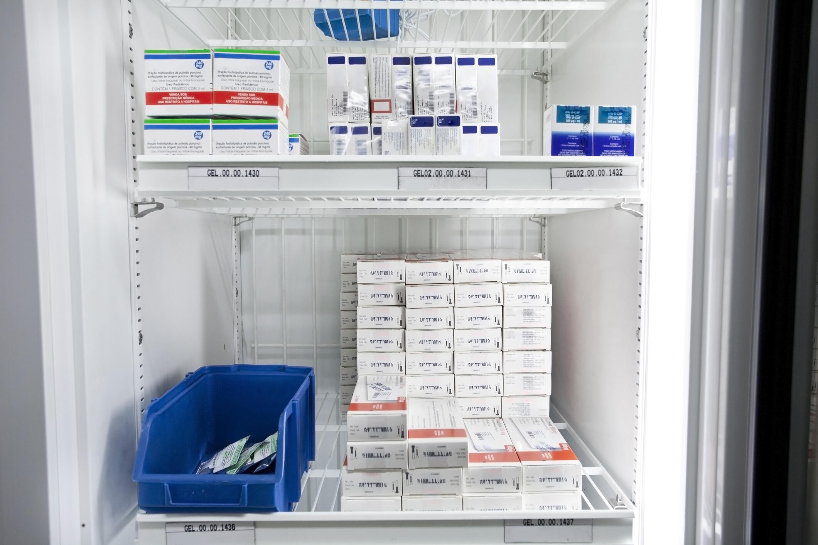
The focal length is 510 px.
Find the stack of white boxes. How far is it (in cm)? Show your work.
Position in the image: (526, 336)
Endpoints: (526, 256), (528, 416)
Span in pixels = sqrt((528 - 526)^2 + (416 - 256)^2) = 160 px
Real span ≈ 23.8 cm
Distance = focal length * real span / span in pixels = 510 * 23.8 / 160 = 75.9 cm
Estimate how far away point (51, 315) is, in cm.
52.2
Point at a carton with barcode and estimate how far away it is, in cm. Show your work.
Position in the image: (544, 456)
Endpoints: (507, 417), (569, 489)
Span in pixels = sqrt((569 - 507)^2 + (489 - 417)^2) = 95 px
Real span ≈ 11.6 cm
Distance = focal length * real span / span in pixels = 510 * 11.6 / 95 = 62.3 cm
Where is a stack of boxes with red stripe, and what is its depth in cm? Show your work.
Position in the image: (218, 98)
Endpoints: (145, 101), (288, 105)
Span in pixels = sqrt((288 - 145)^2 + (105 - 101)^2) = 143 px
Real span ≈ 17.1 cm
Distance = focal length * real span / span in pixels = 510 * 17.1 / 143 = 61.0 cm
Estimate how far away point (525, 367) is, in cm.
75.5
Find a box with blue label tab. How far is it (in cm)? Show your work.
Position in the image: (246, 137)
Endpoints: (212, 135), (280, 139)
Span in pixels = sqrt((280 - 212)^2 + (139 - 135)^2) = 68 px
Real span ≈ 8.2 cm
Distance = focal length * real span / span in pixels = 510 * 8.2 / 68 = 61.5 cm
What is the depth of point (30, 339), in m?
0.517
